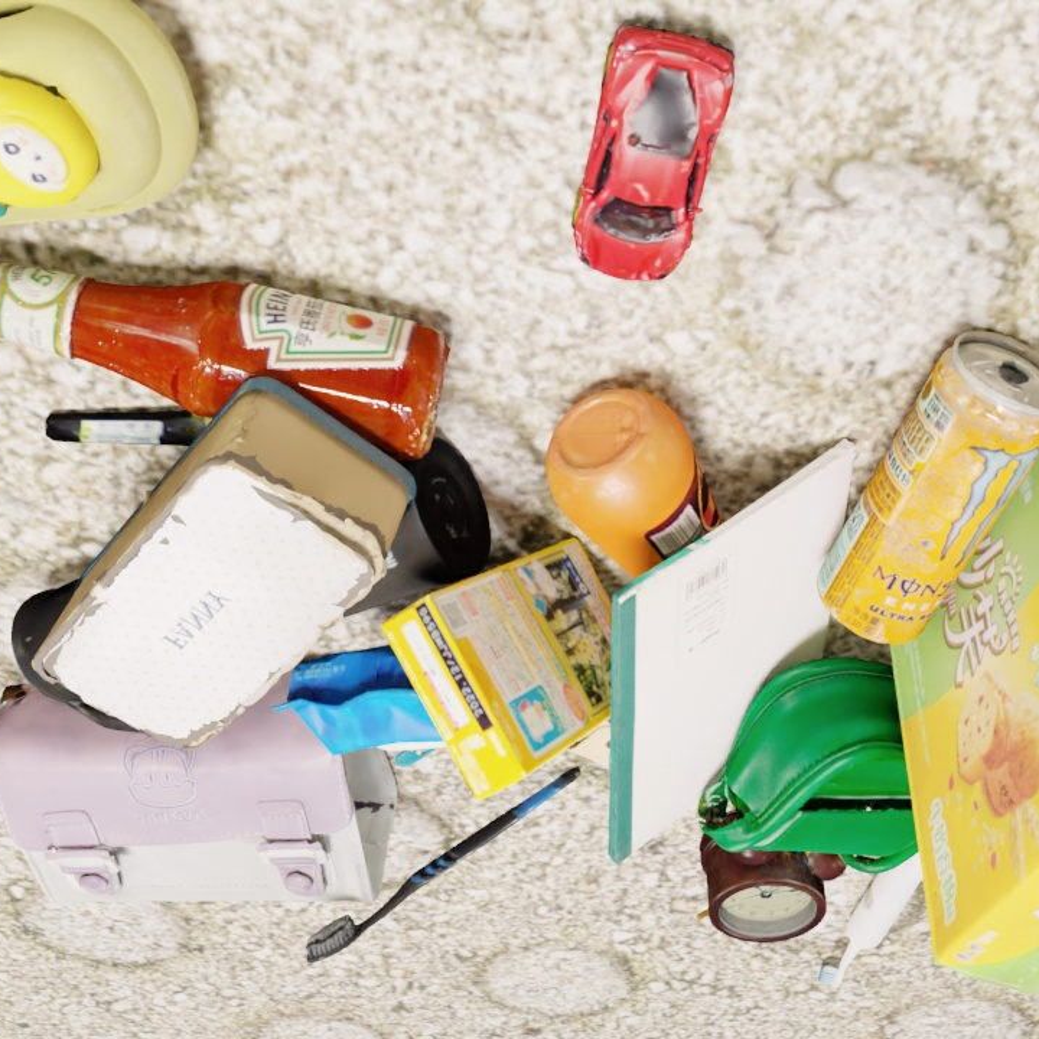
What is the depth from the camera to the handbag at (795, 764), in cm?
70.3
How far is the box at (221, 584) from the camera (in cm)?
55.5
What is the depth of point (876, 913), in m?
0.897
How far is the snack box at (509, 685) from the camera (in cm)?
61.1
